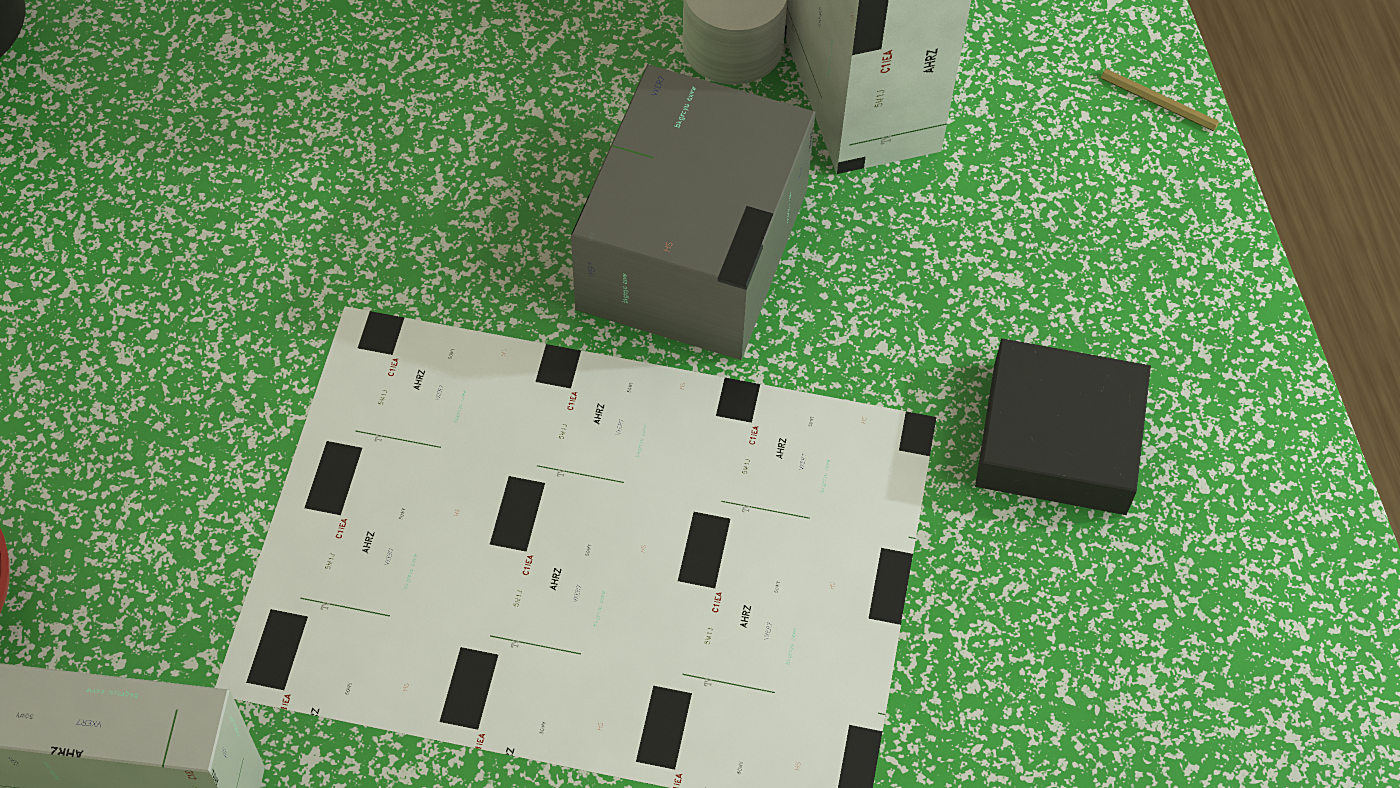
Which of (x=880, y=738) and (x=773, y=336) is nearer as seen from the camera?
(x=880, y=738)

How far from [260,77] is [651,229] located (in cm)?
26.0

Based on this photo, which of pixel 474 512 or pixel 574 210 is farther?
pixel 574 210

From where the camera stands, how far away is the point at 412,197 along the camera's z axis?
3.600 feet

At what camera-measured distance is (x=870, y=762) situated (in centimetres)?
95.1

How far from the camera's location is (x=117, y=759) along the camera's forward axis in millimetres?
849

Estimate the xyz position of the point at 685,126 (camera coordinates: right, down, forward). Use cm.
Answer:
(-0.7, -13.0, 103.9)

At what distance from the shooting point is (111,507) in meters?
1.006

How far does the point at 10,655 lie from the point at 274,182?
0.913 feet

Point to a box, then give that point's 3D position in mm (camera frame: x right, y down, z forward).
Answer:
(692, 211), at (-4, -86, 1014)

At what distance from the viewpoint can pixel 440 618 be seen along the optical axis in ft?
3.220

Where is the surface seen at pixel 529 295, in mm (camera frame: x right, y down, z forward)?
(-85, -49, 1069)

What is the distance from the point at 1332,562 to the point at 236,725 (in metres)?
0.505

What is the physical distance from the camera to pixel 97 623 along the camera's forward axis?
0.977 m

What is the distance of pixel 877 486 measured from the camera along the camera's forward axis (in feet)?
3.345

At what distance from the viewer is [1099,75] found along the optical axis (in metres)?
1.145

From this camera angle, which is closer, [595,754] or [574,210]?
[595,754]

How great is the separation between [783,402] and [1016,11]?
10.98 inches
